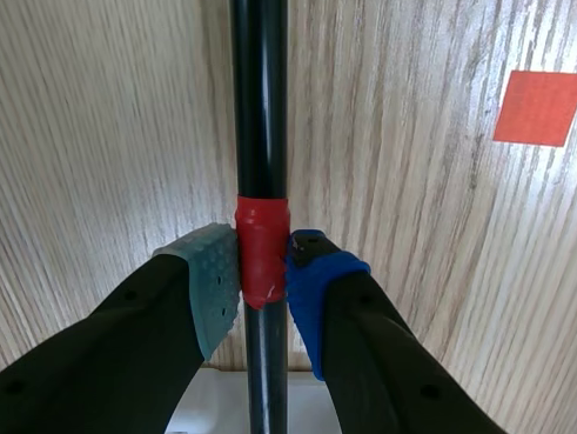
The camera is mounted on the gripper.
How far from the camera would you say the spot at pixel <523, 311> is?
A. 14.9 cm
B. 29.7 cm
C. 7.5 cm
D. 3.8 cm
A. 14.9 cm
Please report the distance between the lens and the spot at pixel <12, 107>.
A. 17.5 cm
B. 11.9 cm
B. 11.9 cm
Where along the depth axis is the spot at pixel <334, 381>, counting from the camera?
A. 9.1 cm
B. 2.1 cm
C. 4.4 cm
A. 9.1 cm
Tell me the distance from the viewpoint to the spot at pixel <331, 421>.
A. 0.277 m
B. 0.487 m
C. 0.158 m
C. 0.158 m
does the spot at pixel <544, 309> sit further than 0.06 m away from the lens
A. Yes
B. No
A. Yes
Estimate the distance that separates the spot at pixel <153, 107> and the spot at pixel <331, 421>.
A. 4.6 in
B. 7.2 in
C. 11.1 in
A. 4.6 in
